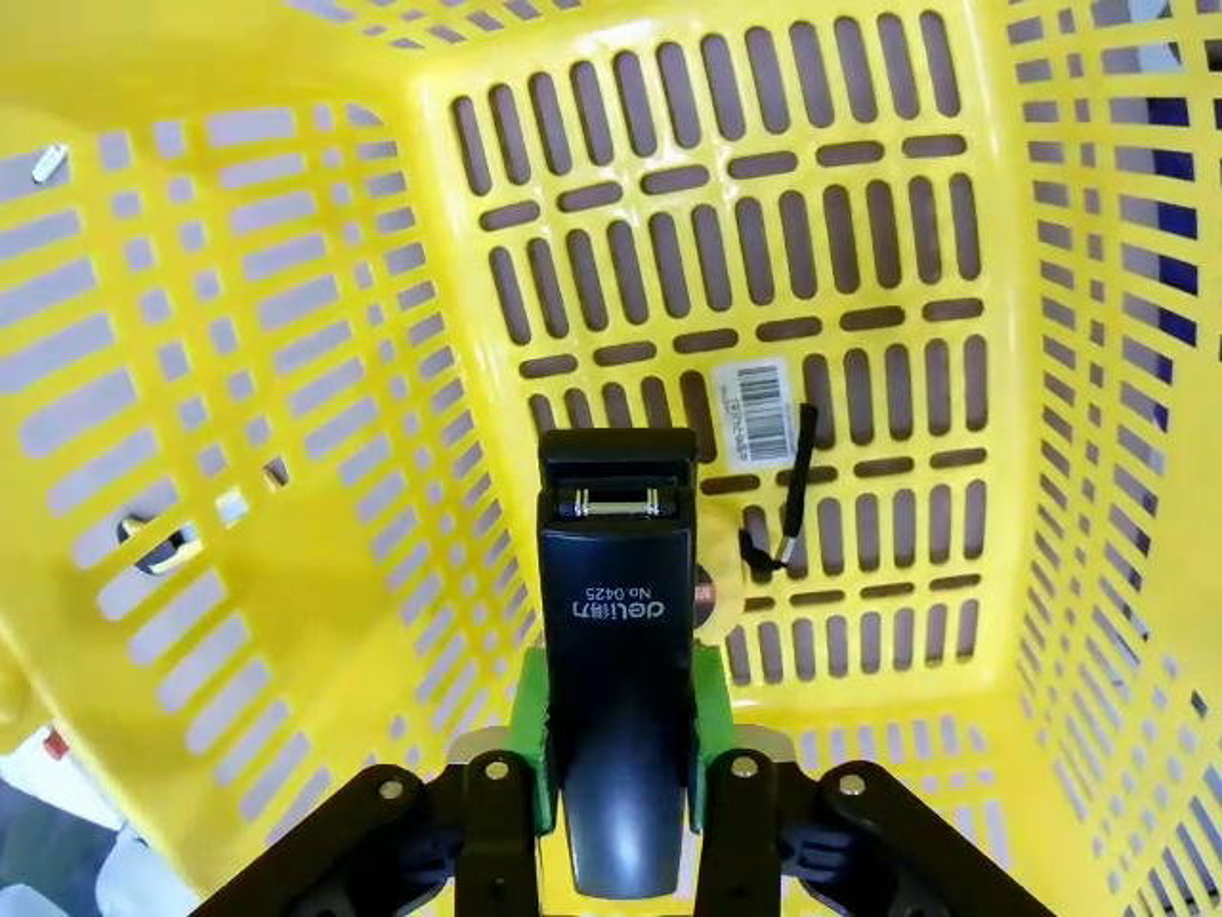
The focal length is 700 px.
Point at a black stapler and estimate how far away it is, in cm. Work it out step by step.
Pixel: (615, 650)
Endpoints: (547, 665), (694, 662)
Apparent size = sqrt((694 - 547)^2 + (665 - 662)^2) = 147 px
Actual size ≈ 2.6 cm
Depth = focal length * actual size / apparent size = 700 * 2.6 / 147 = 12.4 cm
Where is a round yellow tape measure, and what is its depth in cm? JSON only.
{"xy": [722, 597], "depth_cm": 27.3}
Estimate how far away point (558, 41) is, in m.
0.20
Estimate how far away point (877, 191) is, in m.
0.20
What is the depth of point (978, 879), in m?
0.07
